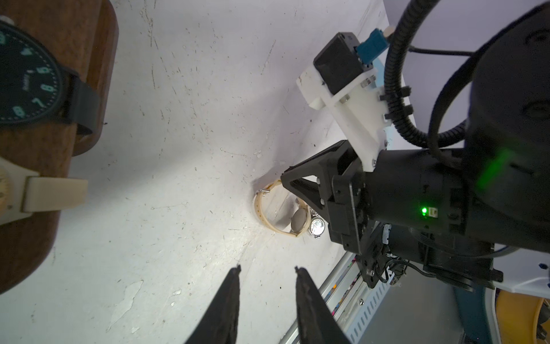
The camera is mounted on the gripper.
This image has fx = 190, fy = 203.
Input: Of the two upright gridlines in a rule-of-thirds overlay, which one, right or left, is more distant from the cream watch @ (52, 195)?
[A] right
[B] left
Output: A
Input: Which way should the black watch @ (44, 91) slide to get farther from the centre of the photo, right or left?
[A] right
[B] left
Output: B
